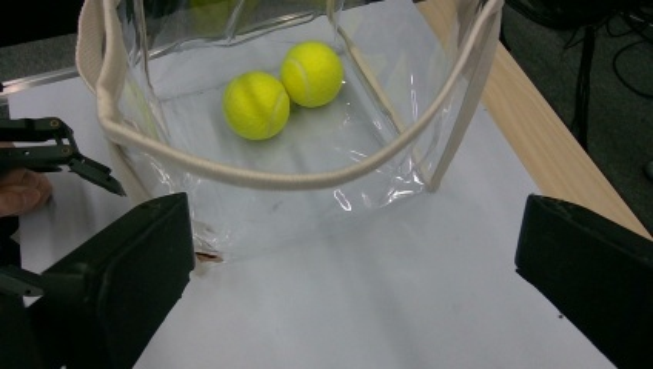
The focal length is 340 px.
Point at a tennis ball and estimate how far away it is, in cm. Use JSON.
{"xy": [254, 97], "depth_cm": 31.0}
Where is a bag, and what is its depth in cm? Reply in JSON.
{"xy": [157, 83], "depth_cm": 37.5}
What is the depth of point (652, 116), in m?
1.20
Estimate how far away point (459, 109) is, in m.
0.24
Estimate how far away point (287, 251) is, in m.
0.32
